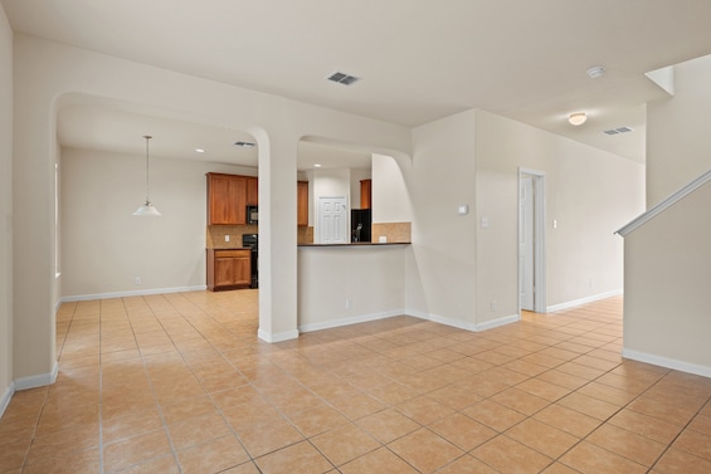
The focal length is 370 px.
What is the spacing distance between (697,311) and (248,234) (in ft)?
25.2

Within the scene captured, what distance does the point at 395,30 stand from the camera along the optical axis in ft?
9.17

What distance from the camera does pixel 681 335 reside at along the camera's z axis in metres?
3.29

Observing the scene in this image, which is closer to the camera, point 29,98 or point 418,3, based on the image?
point 418,3

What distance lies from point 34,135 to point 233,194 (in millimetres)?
5226

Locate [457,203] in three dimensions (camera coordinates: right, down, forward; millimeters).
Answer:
(1320, -441, 4779)

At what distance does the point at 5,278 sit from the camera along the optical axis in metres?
2.69

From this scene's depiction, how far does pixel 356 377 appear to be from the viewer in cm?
317

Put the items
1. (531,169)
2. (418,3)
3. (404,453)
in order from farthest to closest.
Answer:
(531,169)
(418,3)
(404,453)

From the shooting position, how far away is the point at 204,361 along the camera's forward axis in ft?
11.9

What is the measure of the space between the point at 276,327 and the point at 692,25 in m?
4.51

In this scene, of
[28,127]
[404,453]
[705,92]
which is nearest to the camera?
[404,453]

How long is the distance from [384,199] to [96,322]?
14.7 feet

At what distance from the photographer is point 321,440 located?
2.22 m

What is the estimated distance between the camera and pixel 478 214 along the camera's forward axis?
4.58 metres

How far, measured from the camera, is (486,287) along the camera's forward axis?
471 centimetres

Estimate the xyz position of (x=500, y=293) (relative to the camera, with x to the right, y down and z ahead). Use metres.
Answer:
(1.91, 0.74, 4.89)

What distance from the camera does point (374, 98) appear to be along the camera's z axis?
166 inches

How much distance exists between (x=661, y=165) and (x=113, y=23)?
5.60m

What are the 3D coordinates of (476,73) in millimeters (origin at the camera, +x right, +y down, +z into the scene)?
(1162, -1571, 3522)

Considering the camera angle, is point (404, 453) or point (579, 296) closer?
point (404, 453)

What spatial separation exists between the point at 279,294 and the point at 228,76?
233cm

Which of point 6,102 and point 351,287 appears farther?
point 351,287
